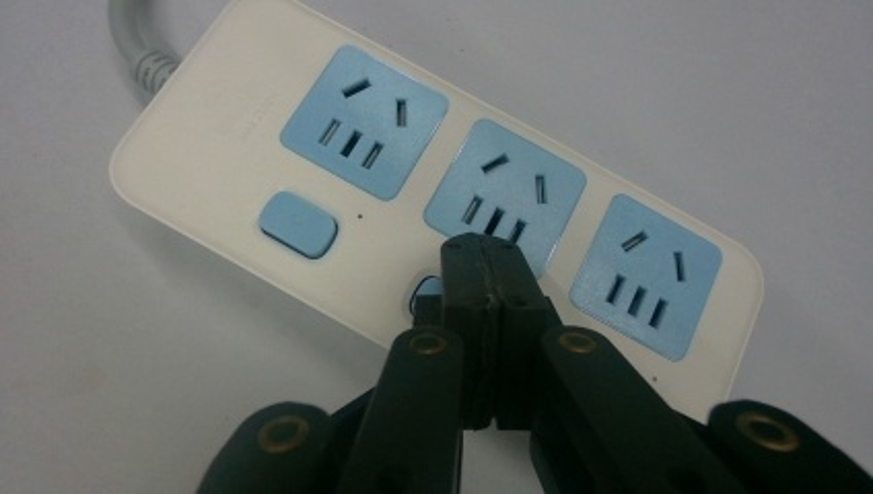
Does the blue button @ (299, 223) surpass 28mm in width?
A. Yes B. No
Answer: B. No
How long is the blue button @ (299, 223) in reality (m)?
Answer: 0.019m.
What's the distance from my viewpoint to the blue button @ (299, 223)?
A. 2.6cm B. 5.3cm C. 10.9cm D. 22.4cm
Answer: C. 10.9cm
